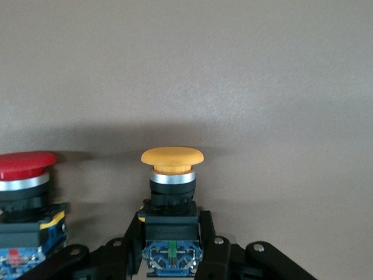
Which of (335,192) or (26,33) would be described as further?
(335,192)

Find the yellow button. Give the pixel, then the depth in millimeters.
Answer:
(173, 157), 141 millimeters

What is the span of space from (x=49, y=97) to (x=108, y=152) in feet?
0.182

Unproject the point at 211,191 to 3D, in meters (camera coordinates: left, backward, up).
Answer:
(-0.018, -0.170, -0.038)

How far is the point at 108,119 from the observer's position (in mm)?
160

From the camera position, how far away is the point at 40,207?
0.478 feet

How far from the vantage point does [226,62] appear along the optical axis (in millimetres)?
161

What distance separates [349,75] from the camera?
0.167 metres

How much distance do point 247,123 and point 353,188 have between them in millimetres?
100

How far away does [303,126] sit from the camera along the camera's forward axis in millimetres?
169

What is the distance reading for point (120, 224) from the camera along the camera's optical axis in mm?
169

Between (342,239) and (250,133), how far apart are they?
0.115 m

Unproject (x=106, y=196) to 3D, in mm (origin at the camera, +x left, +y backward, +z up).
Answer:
(60, -166, -41)

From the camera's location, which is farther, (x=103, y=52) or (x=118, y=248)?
(x=103, y=52)

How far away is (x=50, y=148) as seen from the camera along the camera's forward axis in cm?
16.0

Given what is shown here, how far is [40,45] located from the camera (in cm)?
15.3

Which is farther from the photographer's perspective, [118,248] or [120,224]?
[120,224]

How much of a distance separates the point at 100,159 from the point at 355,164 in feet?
0.639
